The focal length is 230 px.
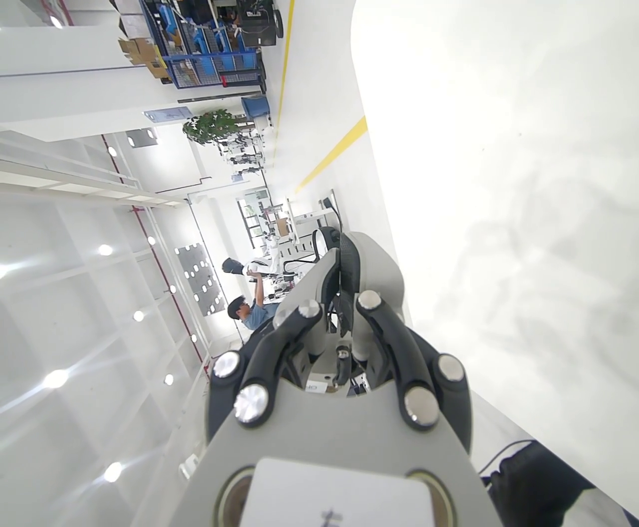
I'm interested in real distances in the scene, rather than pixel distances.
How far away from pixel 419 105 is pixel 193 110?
5.537 m

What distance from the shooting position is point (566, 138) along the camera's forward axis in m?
0.154

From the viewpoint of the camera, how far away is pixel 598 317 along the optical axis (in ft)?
0.545

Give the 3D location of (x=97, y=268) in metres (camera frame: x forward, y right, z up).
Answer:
(4.060, -4.389, -0.405)

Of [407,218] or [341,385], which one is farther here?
[407,218]

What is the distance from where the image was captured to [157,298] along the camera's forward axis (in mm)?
5145

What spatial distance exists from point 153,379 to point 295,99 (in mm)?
5472

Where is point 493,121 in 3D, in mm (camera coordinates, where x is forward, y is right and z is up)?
(195, 136, 109)

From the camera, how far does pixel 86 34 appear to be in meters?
3.490

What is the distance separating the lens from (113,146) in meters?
5.211

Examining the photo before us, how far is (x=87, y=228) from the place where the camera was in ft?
13.715

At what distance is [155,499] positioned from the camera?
340.2 centimetres

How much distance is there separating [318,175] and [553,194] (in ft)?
10.211

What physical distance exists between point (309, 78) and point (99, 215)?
5147 mm

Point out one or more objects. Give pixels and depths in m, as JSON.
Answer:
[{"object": "bright tabletop", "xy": [499, 149], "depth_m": 0.197}]

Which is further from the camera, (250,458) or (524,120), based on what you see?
(524,120)

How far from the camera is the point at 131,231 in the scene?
5.186m

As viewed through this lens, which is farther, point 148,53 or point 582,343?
point 148,53
